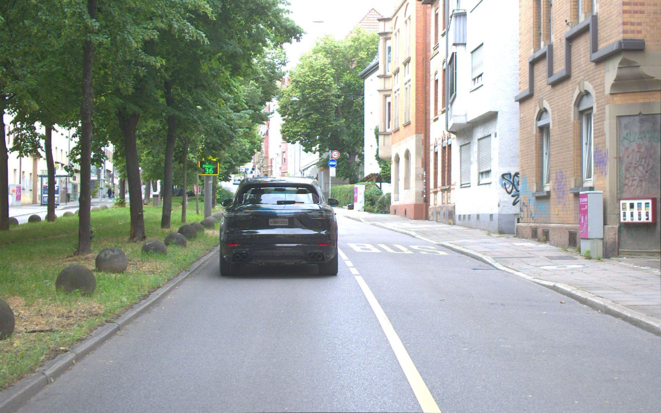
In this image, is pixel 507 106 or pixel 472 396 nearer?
pixel 472 396

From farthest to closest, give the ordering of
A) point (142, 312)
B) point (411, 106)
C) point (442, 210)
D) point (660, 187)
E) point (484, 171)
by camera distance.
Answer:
point (411, 106) > point (442, 210) > point (484, 171) > point (660, 187) > point (142, 312)

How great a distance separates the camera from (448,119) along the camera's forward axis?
169 ft

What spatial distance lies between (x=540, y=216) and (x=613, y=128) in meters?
7.73

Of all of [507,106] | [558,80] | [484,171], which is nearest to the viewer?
[558,80]

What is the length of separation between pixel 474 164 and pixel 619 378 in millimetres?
33629

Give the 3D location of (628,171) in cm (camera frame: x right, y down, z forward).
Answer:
(613, -62, 2408)

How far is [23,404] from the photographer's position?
309 inches

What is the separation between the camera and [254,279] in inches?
754

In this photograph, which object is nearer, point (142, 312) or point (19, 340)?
point (19, 340)

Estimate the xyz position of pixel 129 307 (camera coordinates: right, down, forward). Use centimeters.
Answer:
(-227, 119, 1345)

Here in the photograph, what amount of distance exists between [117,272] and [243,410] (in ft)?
32.5

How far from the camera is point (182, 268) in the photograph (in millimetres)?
19514

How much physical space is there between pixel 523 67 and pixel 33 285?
24.6m

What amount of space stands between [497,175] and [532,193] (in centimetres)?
583

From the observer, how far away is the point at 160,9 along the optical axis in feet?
77.2

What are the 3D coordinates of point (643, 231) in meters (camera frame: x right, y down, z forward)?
(6.37, 0.59, 23.87)

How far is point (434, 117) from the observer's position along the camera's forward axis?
56.7 m

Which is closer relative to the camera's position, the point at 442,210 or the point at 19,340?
the point at 19,340

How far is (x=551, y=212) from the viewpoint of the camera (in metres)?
30.8

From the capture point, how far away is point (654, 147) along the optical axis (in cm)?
2367

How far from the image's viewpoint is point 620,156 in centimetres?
2412

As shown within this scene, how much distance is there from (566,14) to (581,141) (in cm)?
362
